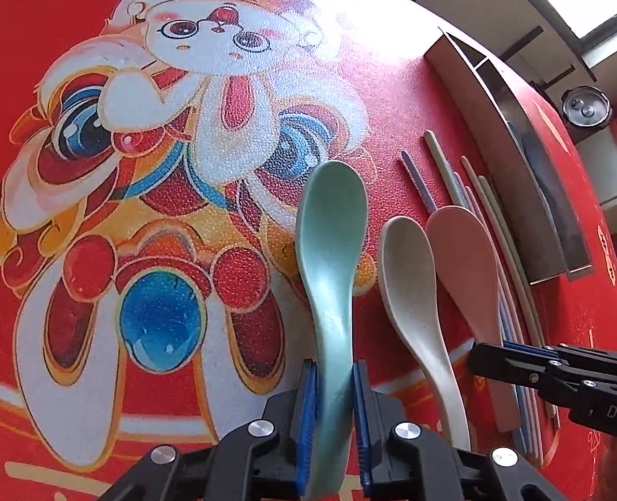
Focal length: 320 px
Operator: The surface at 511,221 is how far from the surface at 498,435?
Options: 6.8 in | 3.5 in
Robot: 6.8 in
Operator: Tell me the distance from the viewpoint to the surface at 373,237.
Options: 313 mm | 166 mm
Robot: 166 mm
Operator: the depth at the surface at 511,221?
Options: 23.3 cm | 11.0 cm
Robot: 23.3 cm
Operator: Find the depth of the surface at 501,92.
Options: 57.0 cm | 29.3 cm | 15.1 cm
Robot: 29.3 cm
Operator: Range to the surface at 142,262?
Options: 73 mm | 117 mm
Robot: 117 mm
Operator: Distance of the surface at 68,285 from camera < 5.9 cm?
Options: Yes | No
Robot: No
